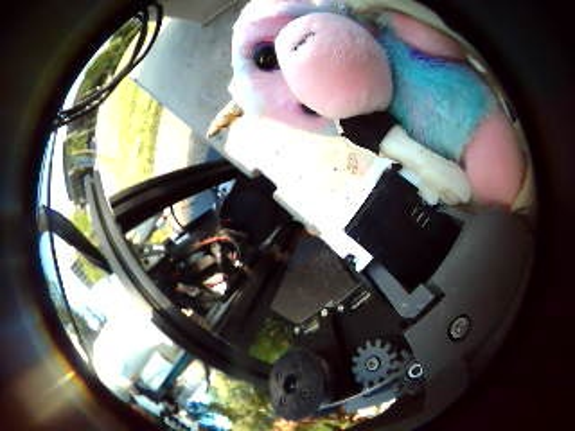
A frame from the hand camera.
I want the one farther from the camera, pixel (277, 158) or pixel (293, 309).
Pixel (293, 309)
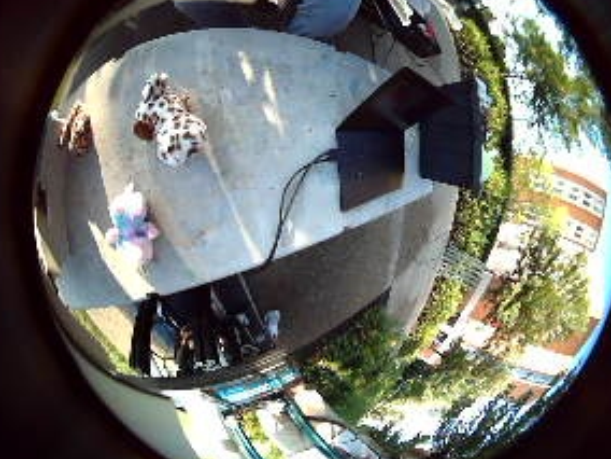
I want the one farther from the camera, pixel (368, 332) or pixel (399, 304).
Pixel (399, 304)
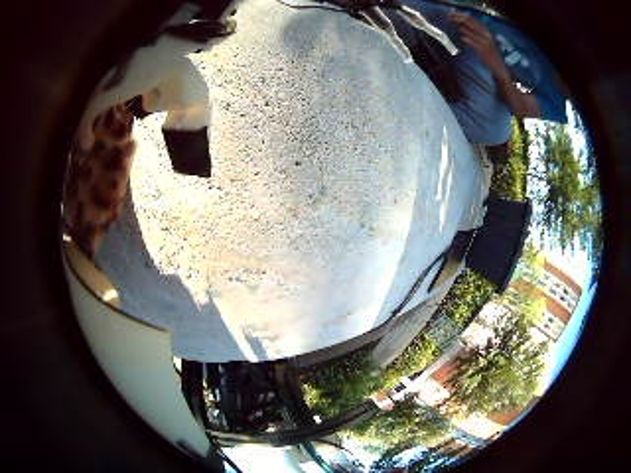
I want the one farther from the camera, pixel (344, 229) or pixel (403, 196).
Pixel (403, 196)
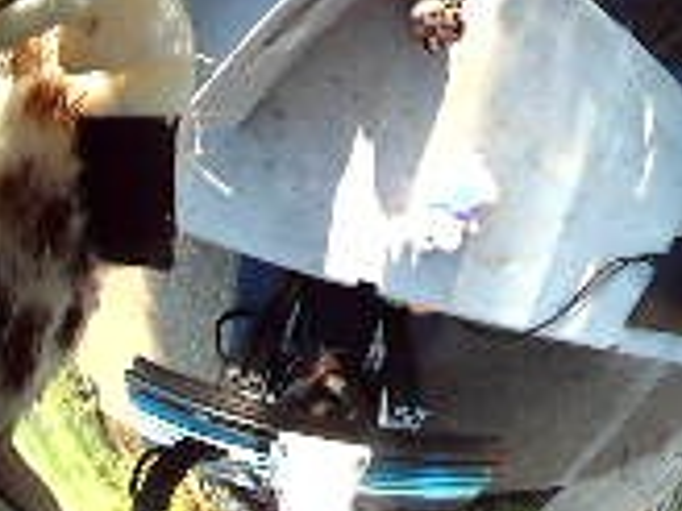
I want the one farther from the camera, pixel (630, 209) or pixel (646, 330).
Pixel (646, 330)
